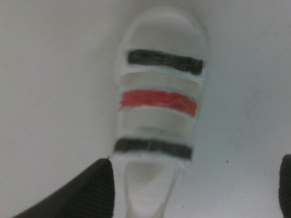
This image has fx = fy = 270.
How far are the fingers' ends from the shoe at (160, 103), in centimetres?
Around 4.9 cm

